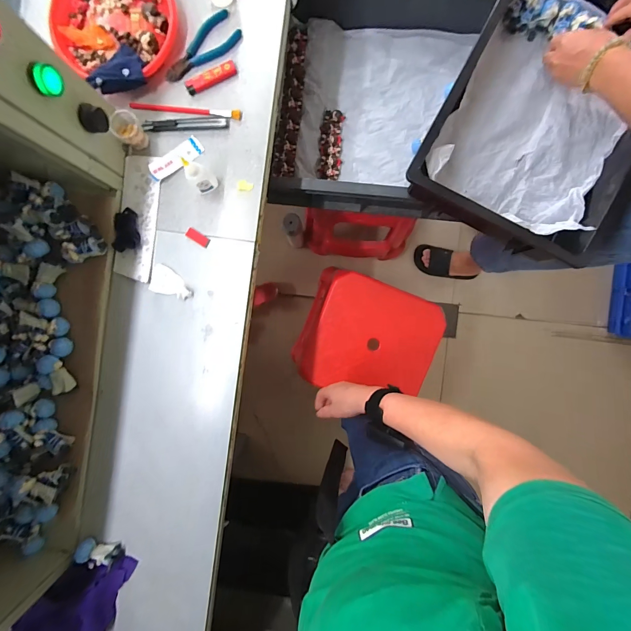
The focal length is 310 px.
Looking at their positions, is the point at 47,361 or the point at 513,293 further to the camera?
the point at 513,293

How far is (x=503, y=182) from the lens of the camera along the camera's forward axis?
54.9 cm

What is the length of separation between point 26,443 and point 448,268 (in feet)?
3.932

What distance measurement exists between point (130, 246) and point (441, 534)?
0.535 meters

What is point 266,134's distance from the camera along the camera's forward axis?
456mm

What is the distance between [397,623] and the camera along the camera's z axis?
19.7 centimetres

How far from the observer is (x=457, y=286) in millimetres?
1186

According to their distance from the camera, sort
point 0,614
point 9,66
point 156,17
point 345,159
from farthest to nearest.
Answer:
point 345,159
point 156,17
point 0,614
point 9,66

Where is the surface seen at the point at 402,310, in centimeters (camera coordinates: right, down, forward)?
(21.1, -1.1, 74.9)

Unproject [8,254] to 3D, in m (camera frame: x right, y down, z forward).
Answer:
(-0.429, -0.085, 0.432)

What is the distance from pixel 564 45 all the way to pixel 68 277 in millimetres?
831

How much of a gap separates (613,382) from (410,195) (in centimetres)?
126.9

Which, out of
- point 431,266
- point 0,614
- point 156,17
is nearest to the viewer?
point 0,614

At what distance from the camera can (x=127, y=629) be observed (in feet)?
1.569

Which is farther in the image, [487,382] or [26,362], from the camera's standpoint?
[487,382]

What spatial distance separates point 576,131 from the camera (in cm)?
55.4

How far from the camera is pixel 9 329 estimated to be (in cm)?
42.6

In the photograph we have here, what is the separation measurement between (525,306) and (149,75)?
52.49 inches

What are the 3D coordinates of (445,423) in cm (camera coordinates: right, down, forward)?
(15.2, 12.7, 36.3)

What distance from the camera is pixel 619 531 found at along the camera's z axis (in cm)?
19.1

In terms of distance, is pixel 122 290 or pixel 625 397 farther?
pixel 625 397

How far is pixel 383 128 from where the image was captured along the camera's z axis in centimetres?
68.5

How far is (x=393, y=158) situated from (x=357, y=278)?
0.276 meters
